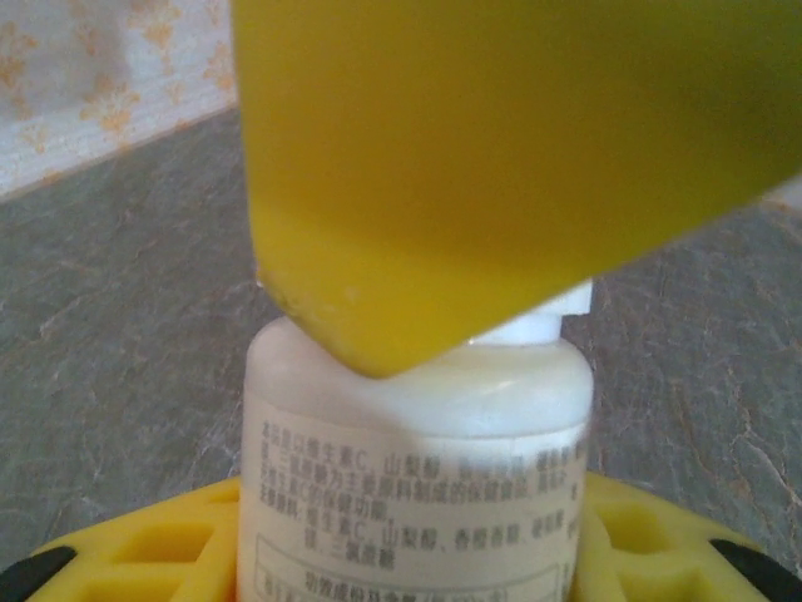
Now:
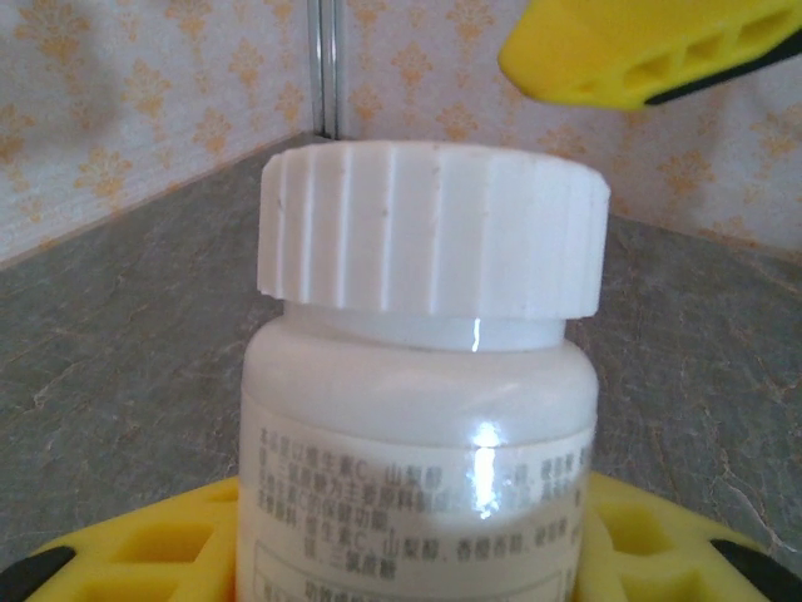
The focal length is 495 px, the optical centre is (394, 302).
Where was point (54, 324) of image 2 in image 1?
[60, 256]
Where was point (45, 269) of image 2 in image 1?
[50, 201]
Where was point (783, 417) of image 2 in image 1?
out of view
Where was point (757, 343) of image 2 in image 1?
[785, 305]
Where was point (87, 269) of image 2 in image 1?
[93, 203]
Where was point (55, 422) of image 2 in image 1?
[62, 353]
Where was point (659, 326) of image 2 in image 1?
[683, 284]
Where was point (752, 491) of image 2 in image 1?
[773, 450]
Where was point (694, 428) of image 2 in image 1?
[716, 386]
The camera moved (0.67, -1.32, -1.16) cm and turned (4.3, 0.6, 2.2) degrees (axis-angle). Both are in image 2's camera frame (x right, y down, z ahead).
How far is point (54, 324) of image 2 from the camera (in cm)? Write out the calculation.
In image 1: (60, 256)
Lens distortion: small
Corrected for the turn = (60, 256) rotated by (-4.3, -0.6, -2.2) degrees = (53, 306)
Disparity in y = 306 − 324 = -18 px
Pixels from centre = 306 − 302 = 4 px
Depth = (focal length × move down − pixels from centre × move ahead) / disparity = (495 × (-1.32) − 4 × (-1.16)) / (-18) = (-653.4 − (-4.64)) / (-18) = -648.76 / (-18) = 36.0 cm
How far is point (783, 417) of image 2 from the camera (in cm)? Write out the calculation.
In image 1: out of view, so can't triangulate
Depth ≈ 32.1 cm
